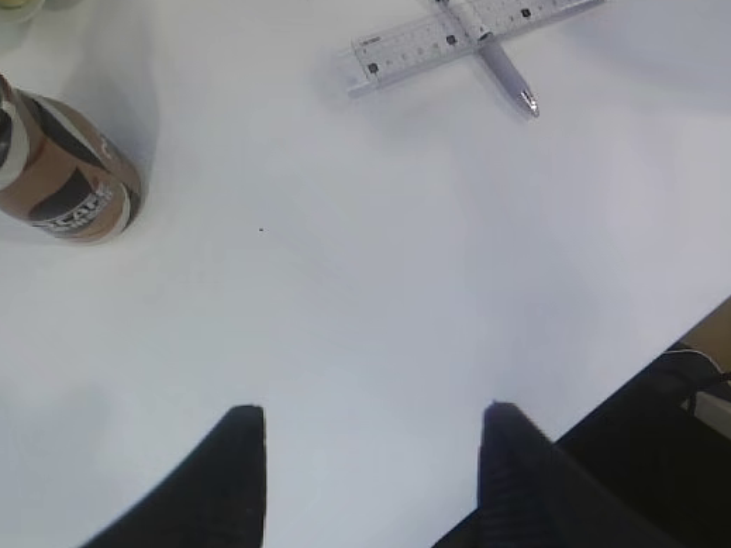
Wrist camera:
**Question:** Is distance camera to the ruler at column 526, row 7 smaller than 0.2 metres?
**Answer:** No

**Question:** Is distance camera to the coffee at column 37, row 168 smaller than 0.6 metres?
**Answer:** Yes

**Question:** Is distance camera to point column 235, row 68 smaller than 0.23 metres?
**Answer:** No

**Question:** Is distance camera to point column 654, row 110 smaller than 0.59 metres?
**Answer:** Yes

